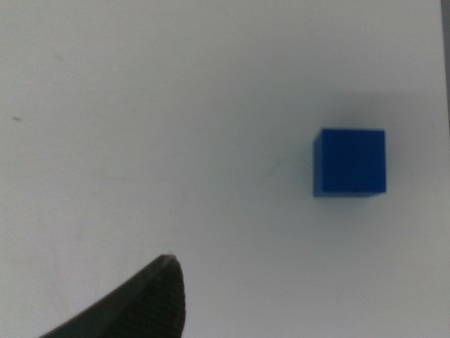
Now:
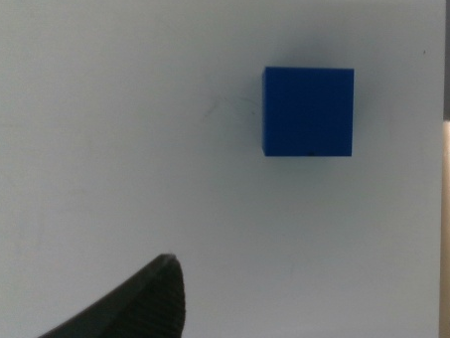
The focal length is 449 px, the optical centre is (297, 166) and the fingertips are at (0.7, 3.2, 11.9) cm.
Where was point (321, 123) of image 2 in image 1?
[363, 166]
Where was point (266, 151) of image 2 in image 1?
[322, 188]
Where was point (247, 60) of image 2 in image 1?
[302, 131]
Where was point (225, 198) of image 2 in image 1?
[283, 235]
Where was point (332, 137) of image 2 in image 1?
[371, 177]
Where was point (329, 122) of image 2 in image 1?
[369, 166]
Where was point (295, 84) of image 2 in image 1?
[343, 139]
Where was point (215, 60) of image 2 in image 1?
[278, 131]
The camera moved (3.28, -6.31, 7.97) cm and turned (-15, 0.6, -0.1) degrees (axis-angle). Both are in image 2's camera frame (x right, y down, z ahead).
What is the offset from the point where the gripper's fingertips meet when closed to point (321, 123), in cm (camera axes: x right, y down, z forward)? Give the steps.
In image 1: (363, 166)
Lens distortion: small
Corrected for the turn = (363, 166) rotated by (15, -0.6, 0.1) degrees = (361, 46)
Shift in y = 46 - 123 = -77 px
Pixels from centre = 46 - 166 = -120 px
Depth = (focal length · move down - pixels from centre · move ahead) / shift = (449 · (-6.31) - (-120) · 7.97) / (-77) = (-2833.19 - (-956.4)) / (-77) = -1876.79 / (-77) = 24.4 cm
Right of the camera = (x - centre x) · depth / focal length = (321 - 297) · 24.4 / 449 = 1.3 cm
Down from the camera = (y - centre y) · depth / focal length = (123 - 166) · 24.4 / 449 = -2.3 cm
Offset = (right, down, depth) - fingertips = (1.3, -2.3, 24.4) - (0.7, 3.2, 11.9) = (0.6, -5.5, 12.5) cm
Would closing now pinch that exact spot? no
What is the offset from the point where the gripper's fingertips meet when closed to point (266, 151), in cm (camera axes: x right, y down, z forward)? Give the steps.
In image 1: (322, 188)
Lens distortion: small
Corrected for the turn = (322, 188) rotated by (15, -0.6, 0.1) degrees = (318, 69)
Shift in y = 69 - 151 = -82 px
Pixels from centre = 69 - 166 = -97 px
Depth = (focal length · move down - pixels from centre · move ahead) / shift = (449 · (-6.31) - (-97) · 7.97) / (-82) = (-2833.19 - (-773.09)) / (-82) = -2060.1 / (-82) = 25.1 cm
Right of the camera = (x - centre x) · depth / focal length = (266 - 297) · 25.1 / 449 = -1.7 cm
Down from the camera = (y - centre y) · depth / focal length = (151 - 166) · 25.1 / 449 = -0.8 cm
Offset = (right, down, depth) - fingertips = (-1.7, -0.8, 25.1) - (0.7, 3.2, 11.9) = (-2.4, -4.0, 13.2) cm
Would closing now pinch that exact spot? no
